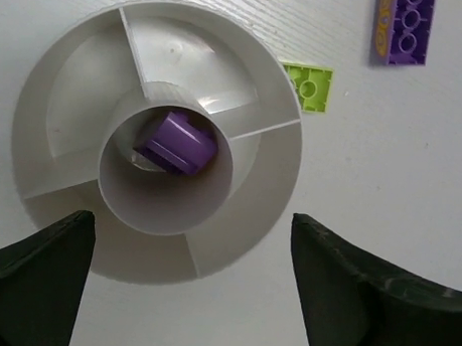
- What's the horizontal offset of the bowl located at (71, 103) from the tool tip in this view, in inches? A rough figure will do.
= 3 to the left
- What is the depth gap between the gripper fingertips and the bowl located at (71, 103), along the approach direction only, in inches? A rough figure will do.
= 5
